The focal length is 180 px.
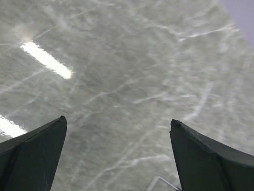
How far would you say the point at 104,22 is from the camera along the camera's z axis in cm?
34.8

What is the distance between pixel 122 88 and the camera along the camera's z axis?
14.67 inches

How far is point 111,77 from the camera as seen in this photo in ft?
1.186

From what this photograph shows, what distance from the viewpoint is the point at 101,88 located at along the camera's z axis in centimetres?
35.4

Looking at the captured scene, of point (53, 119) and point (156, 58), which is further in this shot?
point (156, 58)

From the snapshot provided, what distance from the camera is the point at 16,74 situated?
295 mm

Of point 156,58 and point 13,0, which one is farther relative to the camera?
point 156,58

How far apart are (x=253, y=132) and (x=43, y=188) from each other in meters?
0.635

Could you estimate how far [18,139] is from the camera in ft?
0.306

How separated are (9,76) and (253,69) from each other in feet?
2.000

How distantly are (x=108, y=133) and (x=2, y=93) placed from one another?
19.9cm

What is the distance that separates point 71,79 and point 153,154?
0.808 feet

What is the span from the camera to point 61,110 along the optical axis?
32.7 cm

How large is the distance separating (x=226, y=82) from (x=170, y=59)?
194 mm

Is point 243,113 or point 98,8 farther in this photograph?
point 243,113

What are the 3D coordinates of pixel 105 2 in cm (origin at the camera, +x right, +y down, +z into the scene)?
(-4.1, -17.4, 34.6)

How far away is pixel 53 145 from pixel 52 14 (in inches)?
10.57

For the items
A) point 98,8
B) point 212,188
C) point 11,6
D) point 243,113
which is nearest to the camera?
point 212,188

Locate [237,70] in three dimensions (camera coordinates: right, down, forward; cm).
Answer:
(30.8, -6.9, 50.8)

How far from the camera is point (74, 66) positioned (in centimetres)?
33.2

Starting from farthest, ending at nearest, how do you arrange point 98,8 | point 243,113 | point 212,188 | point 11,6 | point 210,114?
point 243,113
point 210,114
point 98,8
point 11,6
point 212,188

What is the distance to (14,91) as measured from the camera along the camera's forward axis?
296mm

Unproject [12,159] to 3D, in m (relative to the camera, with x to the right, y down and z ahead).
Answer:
(-0.049, 0.027, 0.076)
